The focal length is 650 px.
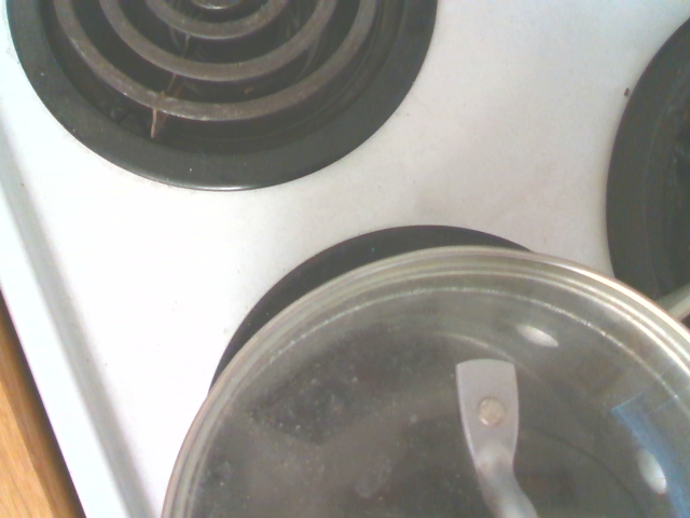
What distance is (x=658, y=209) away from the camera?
10.97 inches

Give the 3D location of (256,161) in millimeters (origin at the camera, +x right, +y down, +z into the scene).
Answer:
(-38, -39, 275)

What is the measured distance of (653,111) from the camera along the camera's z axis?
28.3 centimetres

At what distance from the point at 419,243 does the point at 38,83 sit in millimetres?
171

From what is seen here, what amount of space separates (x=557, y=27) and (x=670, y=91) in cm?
5.5

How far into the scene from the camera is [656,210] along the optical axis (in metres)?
0.278

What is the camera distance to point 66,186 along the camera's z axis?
274mm

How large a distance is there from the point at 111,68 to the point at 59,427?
144 mm

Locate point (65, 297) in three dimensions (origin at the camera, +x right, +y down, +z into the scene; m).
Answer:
(-0.115, 0.018, 0.269)

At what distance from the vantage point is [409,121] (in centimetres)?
28.5

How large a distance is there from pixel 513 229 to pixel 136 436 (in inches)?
7.04

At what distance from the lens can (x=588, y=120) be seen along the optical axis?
0.290 meters

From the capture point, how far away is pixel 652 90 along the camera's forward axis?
286 millimetres

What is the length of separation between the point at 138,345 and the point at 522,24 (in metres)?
0.216

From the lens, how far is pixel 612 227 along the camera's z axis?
0.921 ft

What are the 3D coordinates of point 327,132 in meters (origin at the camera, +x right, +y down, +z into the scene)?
(-0.008, -0.051, 0.278)

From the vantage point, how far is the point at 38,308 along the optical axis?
10.42 inches

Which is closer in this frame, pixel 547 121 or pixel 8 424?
pixel 8 424

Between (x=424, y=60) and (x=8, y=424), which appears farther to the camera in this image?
(x=424, y=60)
